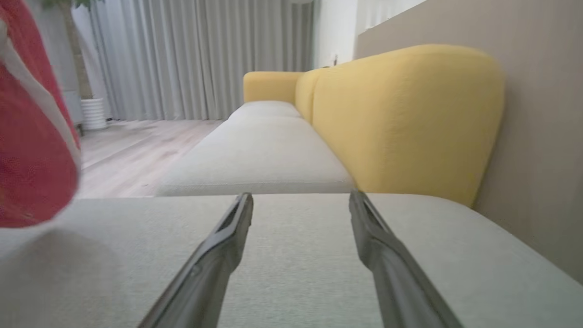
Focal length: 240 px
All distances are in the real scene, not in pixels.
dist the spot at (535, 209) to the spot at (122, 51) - 443 centimeters
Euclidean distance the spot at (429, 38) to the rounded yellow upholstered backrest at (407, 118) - 57 centimeters
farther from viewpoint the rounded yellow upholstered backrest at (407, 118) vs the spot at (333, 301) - the rounded yellow upholstered backrest at (407, 118)
